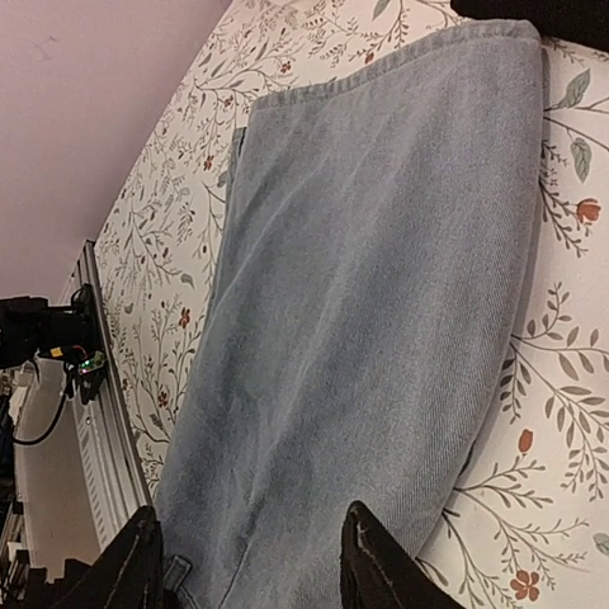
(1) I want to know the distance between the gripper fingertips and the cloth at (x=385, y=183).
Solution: Around 18.2 centimeters
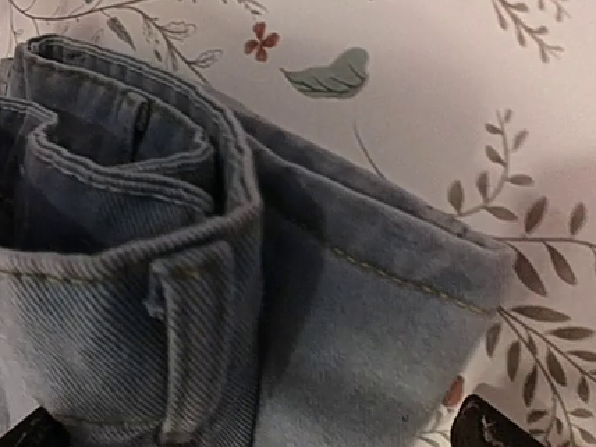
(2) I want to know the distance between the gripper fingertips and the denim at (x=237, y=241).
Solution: Around 4.3 centimeters
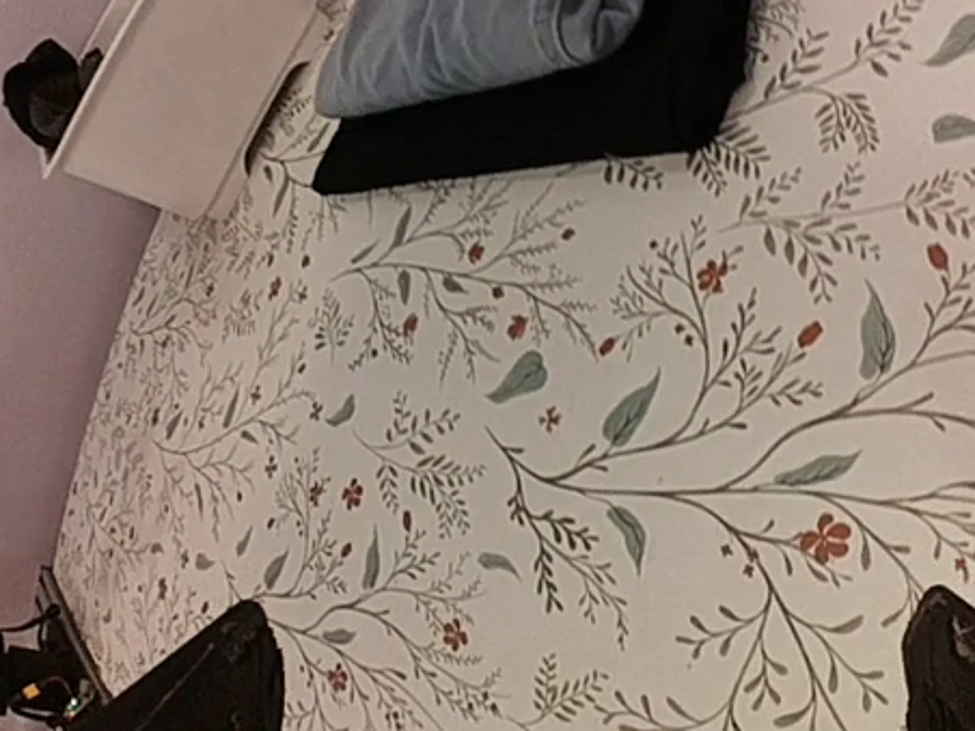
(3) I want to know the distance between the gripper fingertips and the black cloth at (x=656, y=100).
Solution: Around 22.4 centimeters
